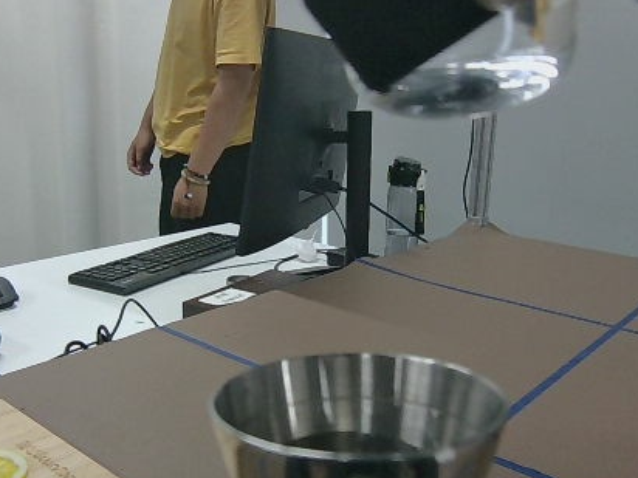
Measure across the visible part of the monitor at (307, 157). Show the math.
Actual size ≈ 32.2 cm
Opposite edges: (303, 228), (314, 35)
Size in pixels = sqrt((314 - 303)^2 + (228 - 35)^2) = 193 px
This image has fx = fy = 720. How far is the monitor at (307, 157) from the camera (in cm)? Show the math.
Distance = focal length * actual size / size in pixels = 720 * 32.2 / 193 = 120.1 cm
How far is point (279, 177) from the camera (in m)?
1.076
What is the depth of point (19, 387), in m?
0.678
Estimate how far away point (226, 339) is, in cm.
81.5
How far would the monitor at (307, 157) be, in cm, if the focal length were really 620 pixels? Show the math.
Distance = focal length * actual size / size in pixels = 620 * 32.2 / 193 = 103.4 cm
